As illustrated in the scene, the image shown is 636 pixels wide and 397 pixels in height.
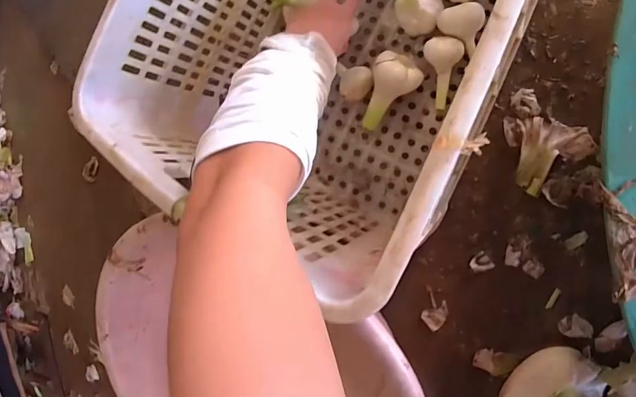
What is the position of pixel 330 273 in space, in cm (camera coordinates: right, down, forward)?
(0.8, 5.8, 33.0)

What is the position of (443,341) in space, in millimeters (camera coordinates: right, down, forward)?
(157, 200, 542)

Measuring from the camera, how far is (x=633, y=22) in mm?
248

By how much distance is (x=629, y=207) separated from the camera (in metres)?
0.266

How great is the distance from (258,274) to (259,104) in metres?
0.116

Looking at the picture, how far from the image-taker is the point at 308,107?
301 millimetres

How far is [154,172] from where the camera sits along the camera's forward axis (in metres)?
0.352

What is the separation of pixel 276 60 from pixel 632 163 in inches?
11.33

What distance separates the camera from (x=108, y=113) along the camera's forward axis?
1.312 ft

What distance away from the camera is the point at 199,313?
0.611ft

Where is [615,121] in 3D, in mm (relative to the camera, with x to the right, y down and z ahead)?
(225, -50, 265)

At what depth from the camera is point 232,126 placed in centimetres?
26.6

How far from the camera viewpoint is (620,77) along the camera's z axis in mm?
259

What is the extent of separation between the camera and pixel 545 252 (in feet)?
1.573
